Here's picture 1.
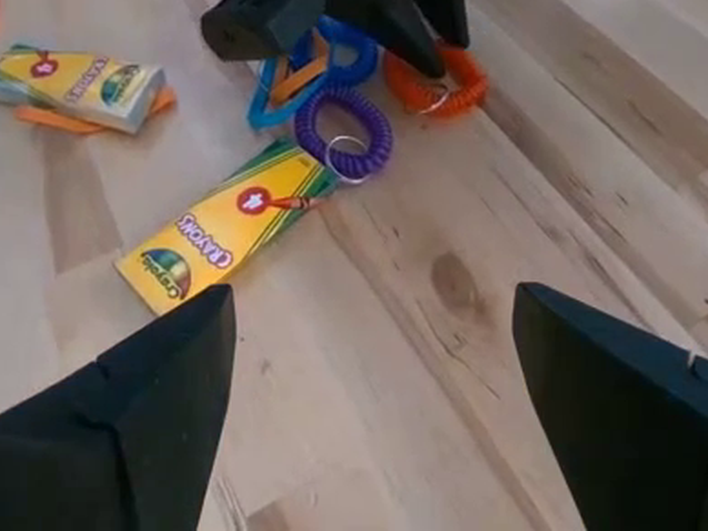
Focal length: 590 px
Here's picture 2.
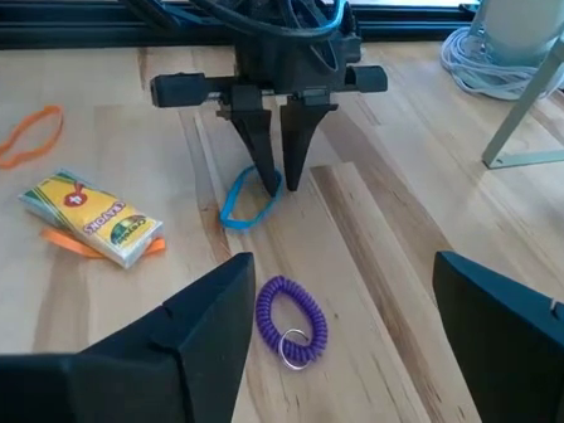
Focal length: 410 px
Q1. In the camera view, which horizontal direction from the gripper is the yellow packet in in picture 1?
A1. left

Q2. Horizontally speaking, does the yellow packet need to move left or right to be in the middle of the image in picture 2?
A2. right

